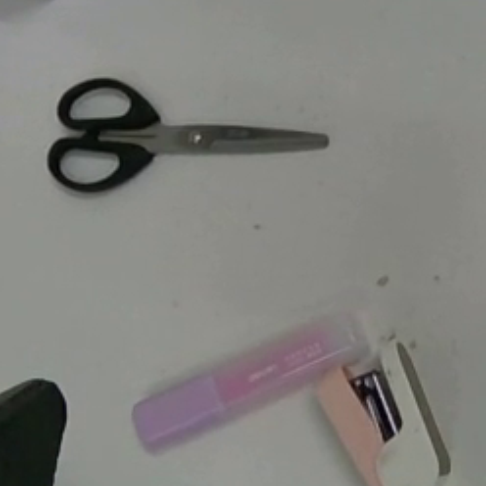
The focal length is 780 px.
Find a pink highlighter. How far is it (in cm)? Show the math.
Position in the image: (277, 367)
Endpoints: (138, 431), (360, 329)
Size in the image = √((360 - 138)² + (431 - 329)²) = 244 px
Real size ≈ 12.0 cm
Depth = focal length · real size / size in the image = 780 · 12.0 / 244 = 38.4 cm
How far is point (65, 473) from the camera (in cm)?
38.9
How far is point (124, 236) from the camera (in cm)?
40.6
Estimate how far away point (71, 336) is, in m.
0.404
